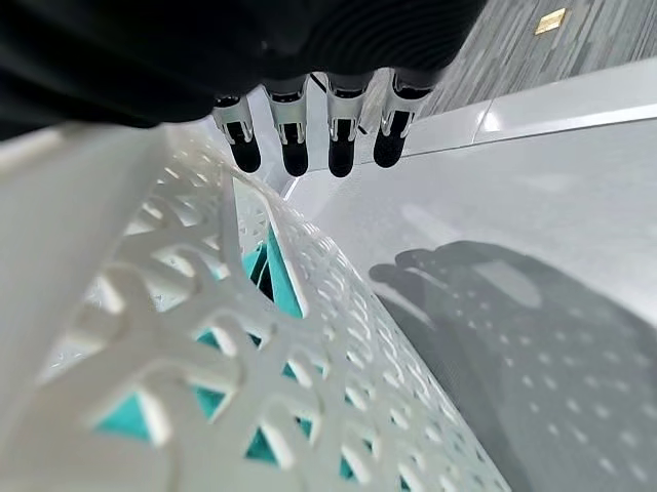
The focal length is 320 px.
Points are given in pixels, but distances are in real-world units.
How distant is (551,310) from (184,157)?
5.50 inches

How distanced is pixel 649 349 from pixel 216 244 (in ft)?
0.430

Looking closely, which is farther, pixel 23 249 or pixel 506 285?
pixel 506 285

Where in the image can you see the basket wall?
(206, 339)

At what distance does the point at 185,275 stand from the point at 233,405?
0.086ft

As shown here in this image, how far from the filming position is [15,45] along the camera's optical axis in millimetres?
46

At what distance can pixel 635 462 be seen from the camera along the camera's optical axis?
3.56 inches

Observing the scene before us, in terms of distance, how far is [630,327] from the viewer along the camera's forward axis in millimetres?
105

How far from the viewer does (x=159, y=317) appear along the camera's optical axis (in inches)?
2.23

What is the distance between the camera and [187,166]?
0.081 meters

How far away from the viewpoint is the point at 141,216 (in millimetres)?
69

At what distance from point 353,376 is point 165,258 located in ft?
0.171

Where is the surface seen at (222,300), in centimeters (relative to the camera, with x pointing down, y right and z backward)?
(0.7, -1.7, -6.0)

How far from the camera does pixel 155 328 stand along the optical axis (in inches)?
2.11

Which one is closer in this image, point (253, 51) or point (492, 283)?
point (253, 51)

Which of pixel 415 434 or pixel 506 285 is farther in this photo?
pixel 506 285

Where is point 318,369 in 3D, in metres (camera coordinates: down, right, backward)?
(0.023, 0.001, -0.068)

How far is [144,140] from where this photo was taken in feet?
0.240
